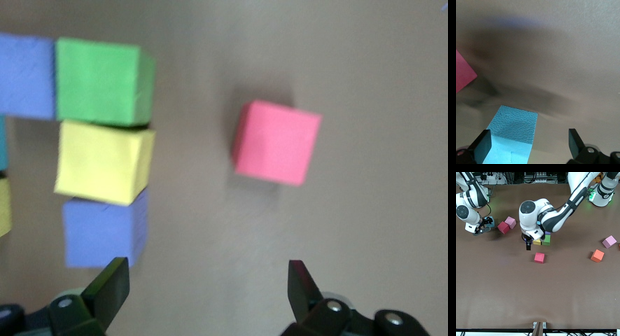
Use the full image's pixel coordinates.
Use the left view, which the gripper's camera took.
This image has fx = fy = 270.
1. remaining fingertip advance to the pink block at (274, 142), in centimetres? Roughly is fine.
Roughly 7 centimetres.
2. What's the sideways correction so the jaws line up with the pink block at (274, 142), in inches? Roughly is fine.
That's 2 inches right.
